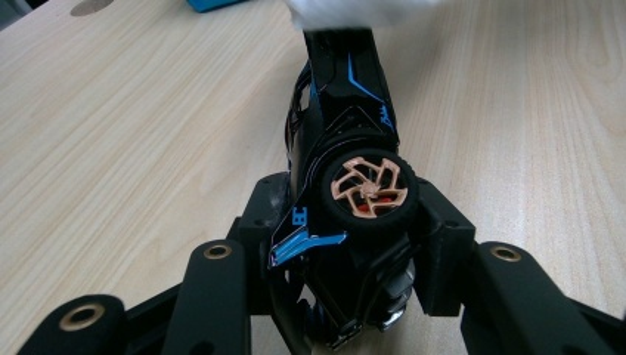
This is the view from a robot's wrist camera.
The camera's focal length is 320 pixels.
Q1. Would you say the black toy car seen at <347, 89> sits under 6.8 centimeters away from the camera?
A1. Nope.

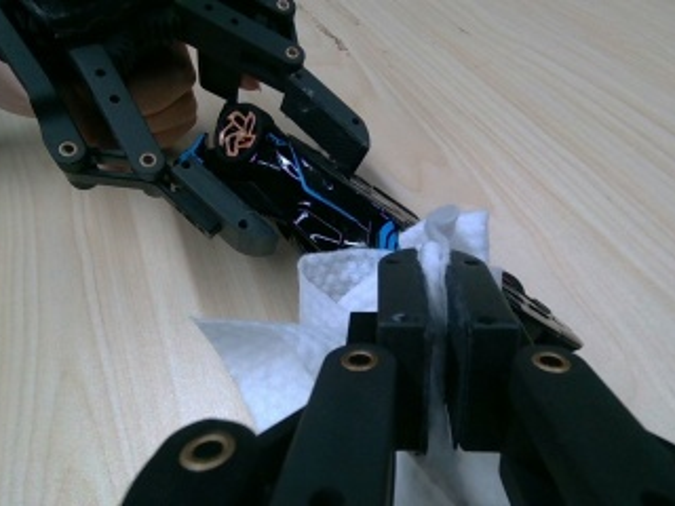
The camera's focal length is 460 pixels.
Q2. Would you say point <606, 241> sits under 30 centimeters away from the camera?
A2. Yep.

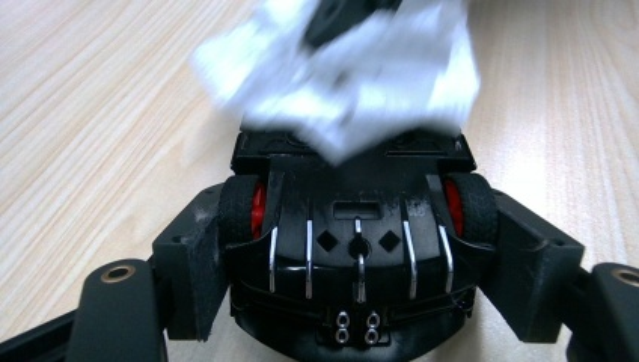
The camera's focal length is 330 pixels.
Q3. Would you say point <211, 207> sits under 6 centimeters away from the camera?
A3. Nope.

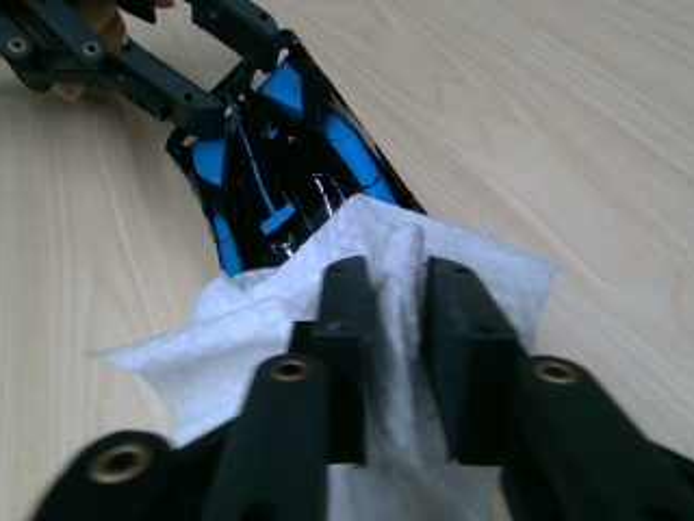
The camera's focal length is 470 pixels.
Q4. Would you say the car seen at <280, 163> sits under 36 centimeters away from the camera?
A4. Yep.

